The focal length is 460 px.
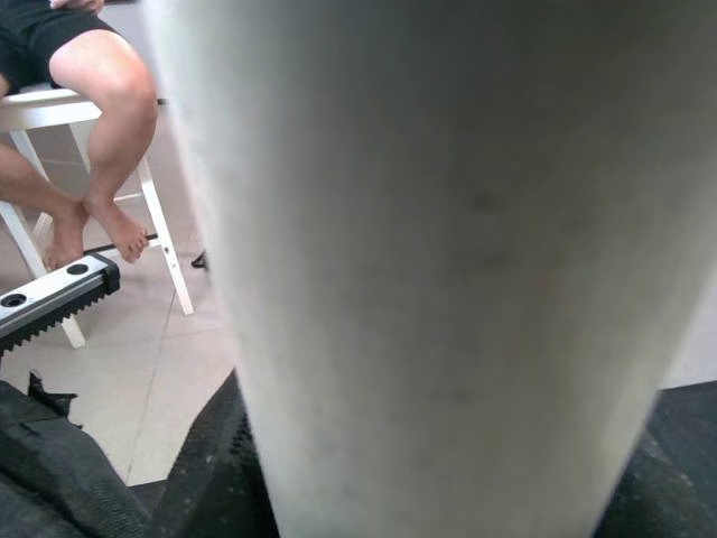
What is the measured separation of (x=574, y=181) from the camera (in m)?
0.041

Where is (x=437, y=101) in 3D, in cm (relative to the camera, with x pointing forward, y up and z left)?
(3.9, 1.5, -0.7)

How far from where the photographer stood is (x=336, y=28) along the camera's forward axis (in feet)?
0.127

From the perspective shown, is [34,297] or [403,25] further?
[34,297]

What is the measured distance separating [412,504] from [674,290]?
0.042 meters

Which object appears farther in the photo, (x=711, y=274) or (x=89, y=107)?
(x=89, y=107)

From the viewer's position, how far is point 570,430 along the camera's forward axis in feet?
0.180

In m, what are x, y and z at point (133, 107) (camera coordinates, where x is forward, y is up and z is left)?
(0.874, 0.319, 0.449)

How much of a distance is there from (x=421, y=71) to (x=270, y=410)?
4.6 cm

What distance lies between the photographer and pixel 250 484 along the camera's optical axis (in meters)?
0.065

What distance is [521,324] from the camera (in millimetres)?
47

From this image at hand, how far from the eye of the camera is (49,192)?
96.2 centimetres

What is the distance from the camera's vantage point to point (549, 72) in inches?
1.49

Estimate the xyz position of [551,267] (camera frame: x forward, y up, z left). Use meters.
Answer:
(0.045, 0.000, -0.019)

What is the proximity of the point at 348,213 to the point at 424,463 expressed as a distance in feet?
0.109

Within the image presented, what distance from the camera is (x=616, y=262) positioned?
4.5 cm

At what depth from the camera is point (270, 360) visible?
2.21 inches

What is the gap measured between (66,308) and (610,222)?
0.549 ft

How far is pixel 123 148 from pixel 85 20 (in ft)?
0.794

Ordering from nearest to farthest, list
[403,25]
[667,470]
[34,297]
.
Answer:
[403,25]
[667,470]
[34,297]

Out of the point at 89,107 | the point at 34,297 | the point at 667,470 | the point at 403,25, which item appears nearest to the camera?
the point at 403,25

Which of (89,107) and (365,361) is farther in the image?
(89,107)

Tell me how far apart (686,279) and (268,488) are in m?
0.062
